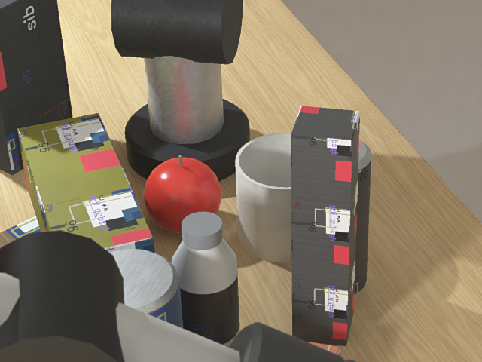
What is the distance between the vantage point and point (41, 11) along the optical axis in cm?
109.2

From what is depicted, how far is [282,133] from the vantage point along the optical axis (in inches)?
40.97

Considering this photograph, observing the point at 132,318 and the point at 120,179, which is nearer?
the point at 132,318

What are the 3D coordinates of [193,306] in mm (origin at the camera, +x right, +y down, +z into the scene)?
(-35, 94, 892)

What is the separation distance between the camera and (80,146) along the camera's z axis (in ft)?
3.453

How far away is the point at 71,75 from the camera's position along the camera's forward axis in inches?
50.76

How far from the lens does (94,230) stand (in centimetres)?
95.3

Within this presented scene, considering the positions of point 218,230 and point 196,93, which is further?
point 196,93

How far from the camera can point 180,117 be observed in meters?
1.093

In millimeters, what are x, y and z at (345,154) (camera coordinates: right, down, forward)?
(73, -18, 827)

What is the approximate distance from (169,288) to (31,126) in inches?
12.50

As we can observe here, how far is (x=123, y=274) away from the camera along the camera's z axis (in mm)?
840

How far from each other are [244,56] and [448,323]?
0.468 meters

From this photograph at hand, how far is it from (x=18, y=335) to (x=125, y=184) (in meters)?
0.586

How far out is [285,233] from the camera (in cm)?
99.9

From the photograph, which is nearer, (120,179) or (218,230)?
(218,230)

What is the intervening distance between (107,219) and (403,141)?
34.2cm
